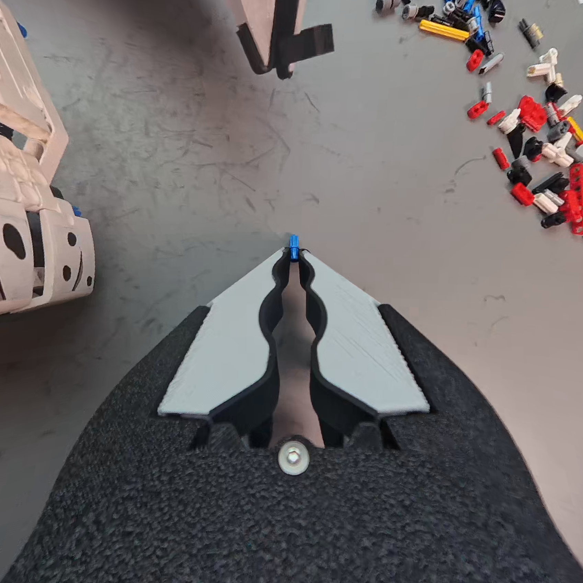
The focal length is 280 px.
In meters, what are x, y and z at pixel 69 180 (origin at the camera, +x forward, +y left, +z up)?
(0.135, 0.107, 0.055)

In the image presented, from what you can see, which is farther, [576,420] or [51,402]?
[576,420]

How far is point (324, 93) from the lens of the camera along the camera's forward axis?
0.167 metres

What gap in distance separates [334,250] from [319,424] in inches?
3.79

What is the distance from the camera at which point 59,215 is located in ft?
0.347

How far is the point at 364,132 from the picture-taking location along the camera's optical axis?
0.170 m

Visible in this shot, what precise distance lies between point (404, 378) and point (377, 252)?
10.7cm

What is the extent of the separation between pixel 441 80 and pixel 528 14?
0.116m

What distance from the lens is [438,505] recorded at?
1.85 inches

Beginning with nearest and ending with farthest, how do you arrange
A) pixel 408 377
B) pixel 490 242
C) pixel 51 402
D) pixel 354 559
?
pixel 354 559 < pixel 408 377 < pixel 51 402 < pixel 490 242

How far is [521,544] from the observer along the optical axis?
4.3 cm

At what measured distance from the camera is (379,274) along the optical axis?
165 millimetres

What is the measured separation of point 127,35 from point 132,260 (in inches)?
4.86

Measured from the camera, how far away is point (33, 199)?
9.6 centimetres

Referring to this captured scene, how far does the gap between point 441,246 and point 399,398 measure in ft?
0.464

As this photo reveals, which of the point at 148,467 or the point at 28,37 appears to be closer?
the point at 148,467

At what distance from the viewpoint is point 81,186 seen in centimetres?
13.5

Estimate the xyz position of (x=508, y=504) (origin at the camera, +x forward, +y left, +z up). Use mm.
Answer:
(50, -39, -38)

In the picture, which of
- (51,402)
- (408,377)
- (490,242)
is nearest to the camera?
(408,377)

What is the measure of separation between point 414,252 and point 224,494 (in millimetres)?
162

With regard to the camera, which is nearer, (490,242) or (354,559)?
(354,559)

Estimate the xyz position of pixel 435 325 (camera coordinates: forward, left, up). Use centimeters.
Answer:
(17.0, -9.0, -2.0)

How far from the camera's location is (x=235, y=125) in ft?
0.504
